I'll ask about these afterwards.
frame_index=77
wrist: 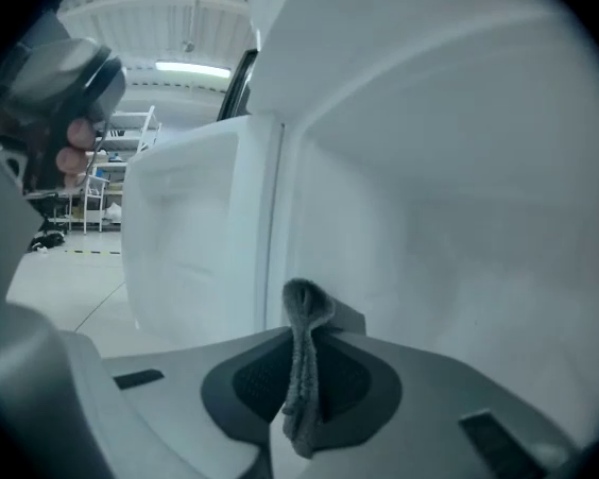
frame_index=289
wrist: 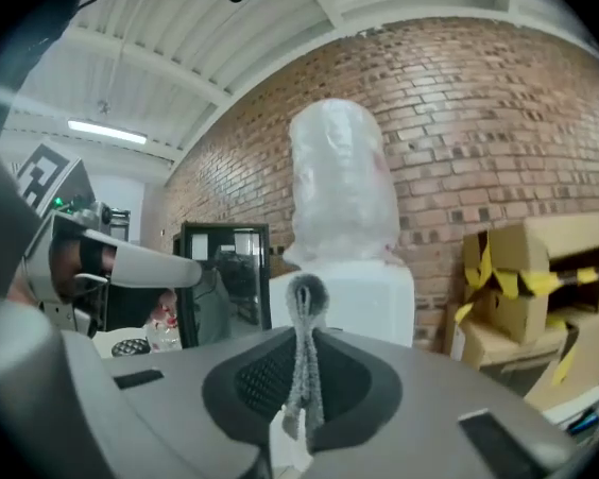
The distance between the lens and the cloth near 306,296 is 103 mm.
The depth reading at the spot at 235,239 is 674 mm.
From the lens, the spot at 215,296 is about 617 mm away.
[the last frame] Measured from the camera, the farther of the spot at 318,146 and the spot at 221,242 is the spot at 221,242.
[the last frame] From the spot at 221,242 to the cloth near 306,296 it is 648 mm.
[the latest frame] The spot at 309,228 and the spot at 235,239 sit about 424 mm from each other.
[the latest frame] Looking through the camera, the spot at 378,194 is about 319 mm away.
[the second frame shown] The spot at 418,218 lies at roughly 500 mm from the camera.
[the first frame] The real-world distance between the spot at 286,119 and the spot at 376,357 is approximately 173 mm.
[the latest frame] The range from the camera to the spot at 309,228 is 379 mm.
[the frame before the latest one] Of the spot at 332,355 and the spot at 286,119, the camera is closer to the spot at 332,355.
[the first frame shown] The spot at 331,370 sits 69 mm from the camera.
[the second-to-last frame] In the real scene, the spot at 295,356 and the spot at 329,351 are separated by 23 mm, point to point.
